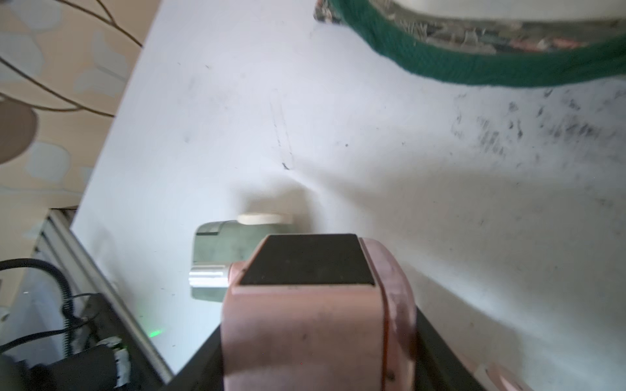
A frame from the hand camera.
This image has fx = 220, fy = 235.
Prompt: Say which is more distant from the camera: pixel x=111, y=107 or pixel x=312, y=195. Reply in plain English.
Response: Of pixel x=111, y=107 and pixel x=312, y=195, the more distant from the viewpoint is pixel x=111, y=107.

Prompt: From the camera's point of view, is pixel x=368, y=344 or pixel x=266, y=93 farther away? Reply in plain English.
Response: As for pixel x=266, y=93 and pixel x=368, y=344, the farther away is pixel x=266, y=93.

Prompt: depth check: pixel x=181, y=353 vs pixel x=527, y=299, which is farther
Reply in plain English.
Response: Between pixel x=527, y=299 and pixel x=181, y=353, the one that lies farther from the camera is pixel x=181, y=353.

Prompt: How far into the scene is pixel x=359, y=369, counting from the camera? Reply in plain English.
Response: The depth at pixel x=359, y=369 is 6 cm.

